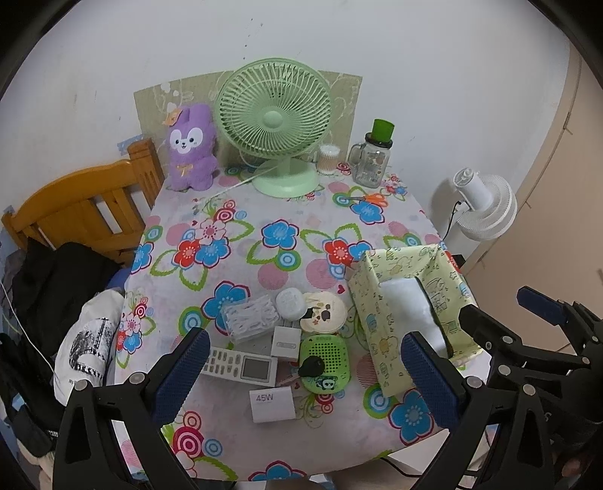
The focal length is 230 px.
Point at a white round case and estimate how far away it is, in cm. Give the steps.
Pixel: (290, 303)
Edges: (284, 289), (297, 320)
Span in pixels = √((297 - 284)² + (320 - 289)²) = 34 px
Physical span ≈ 5.4 cm
Depth = focal length × physical span / span in pixels = 230 × 5.4 / 34 = 36.5 cm
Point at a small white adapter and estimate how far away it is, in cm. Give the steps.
Pixel: (286, 341)
Edges: (272, 341), (299, 345)
Span in pixels = √((299 - 272)² + (345 - 341)²) = 27 px
Physical span ≈ 3.8 cm
Depth = focal length × physical span / span in pixels = 230 × 3.8 / 27 = 32.4 cm
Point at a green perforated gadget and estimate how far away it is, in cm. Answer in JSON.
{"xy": [325, 358], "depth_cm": 31.8}
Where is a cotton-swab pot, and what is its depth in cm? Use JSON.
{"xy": [328, 158], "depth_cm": 57.3}
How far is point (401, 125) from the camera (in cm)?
58.1
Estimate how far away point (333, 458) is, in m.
0.233
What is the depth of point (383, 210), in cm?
54.1
